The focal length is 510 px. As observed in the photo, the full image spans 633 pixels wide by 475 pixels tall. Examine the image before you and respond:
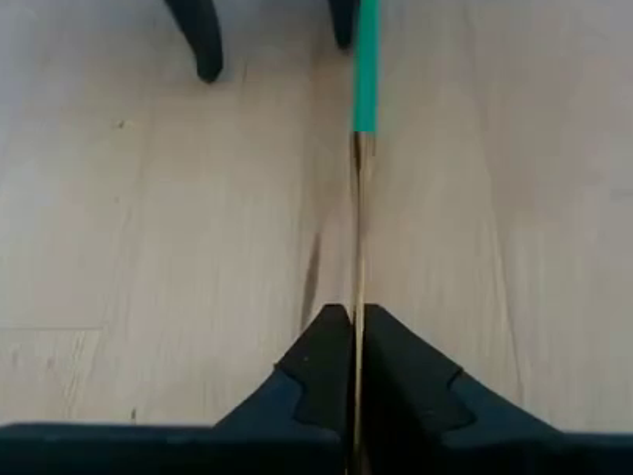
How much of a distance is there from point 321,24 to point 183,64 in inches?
1.65

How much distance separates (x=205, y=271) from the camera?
0.376 ft

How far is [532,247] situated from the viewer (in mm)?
112

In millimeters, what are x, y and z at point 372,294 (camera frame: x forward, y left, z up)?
(110, -12, -12)

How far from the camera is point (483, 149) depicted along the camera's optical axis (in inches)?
4.91

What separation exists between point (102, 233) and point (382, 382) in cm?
8.0

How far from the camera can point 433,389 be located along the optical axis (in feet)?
0.23

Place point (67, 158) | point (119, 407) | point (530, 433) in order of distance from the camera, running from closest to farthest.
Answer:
point (530, 433) < point (119, 407) < point (67, 158)

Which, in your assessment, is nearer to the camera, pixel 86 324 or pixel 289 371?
pixel 289 371

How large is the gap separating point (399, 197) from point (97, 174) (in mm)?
78

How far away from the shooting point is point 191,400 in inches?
3.98

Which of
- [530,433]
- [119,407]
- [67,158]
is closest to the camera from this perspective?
[530,433]

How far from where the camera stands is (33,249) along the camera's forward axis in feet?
0.40

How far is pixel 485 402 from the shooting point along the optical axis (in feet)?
0.22

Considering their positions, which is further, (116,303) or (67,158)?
(67,158)

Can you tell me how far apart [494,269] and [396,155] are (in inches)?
1.44

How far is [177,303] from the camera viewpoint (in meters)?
0.11

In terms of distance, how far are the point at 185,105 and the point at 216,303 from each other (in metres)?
0.06

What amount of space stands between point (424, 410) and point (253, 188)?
74 mm

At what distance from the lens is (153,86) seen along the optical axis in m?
0.14

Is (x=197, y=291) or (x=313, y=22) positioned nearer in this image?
(x=197, y=291)

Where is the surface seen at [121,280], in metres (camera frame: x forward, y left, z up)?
(0.116, 0.046, -0.010)

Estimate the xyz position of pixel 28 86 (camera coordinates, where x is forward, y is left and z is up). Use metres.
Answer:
(0.148, 0.087, 0.046)
